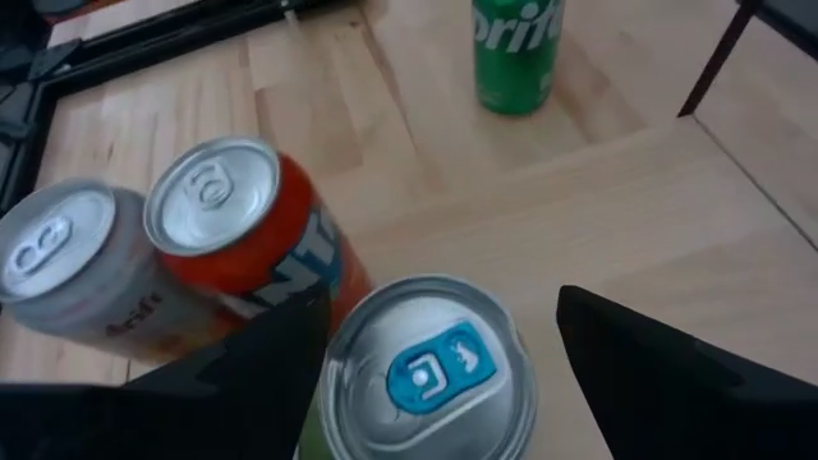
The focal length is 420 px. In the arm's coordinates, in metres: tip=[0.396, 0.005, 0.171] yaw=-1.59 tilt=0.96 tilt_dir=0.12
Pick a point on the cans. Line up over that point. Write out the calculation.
Cans: at (428, 371)
Spot straight below the gripper: (450, 305)
Offset right in the picture ≈ -0.005 m
Offset up in the picture ≈ -0.017 m
Picture right, in the arm's axes = (cos(yaw), sin(yaw)) = (cos(-1.59), sin(-1.59)) = (-0.019, -1.000)
Picture up, in the arm's axes = (-sin(yaw), cos(yaw)) = (1.000, -0.019)
Move = offset right × picture right + offset up × picture up = -0.005 × (-0.019, -1.000) + (-0.017) × (1.000, -0.019) = (-0.017, 0.005) m
New position = tip + move = (0.396, 0.005) + (-0.017, 0.005) = (0.379, 0.010) m
Distance to move = √((-0.017)² + 0.005²) = 0.018 m
Lined up before the move (within 0.02 m)? 0.018 < 0.02, so yes
